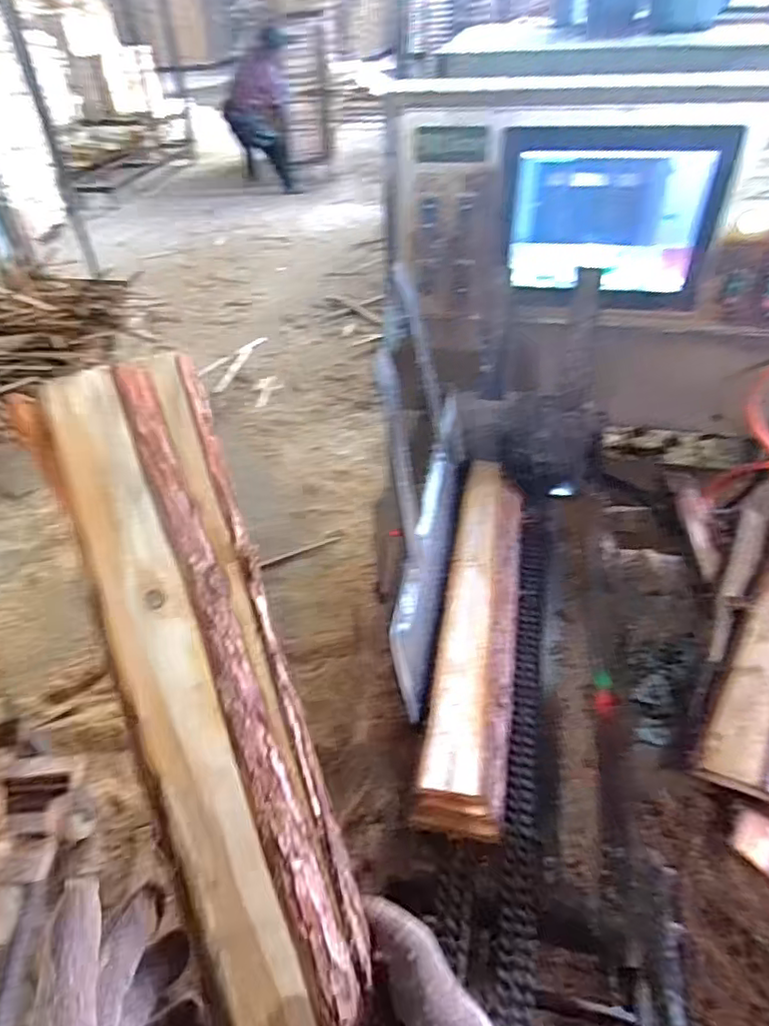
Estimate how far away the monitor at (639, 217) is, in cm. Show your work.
Opposite edges: (504, 184), (731, 184)
Actual size: about 31.4 cm
Size in the image = 731 - 504 = 227 px
Focal length: about 620 px
Distance from the camera = focal length * actual size / size in the image = 620 * 31.4 / 227 = 85.8 cm
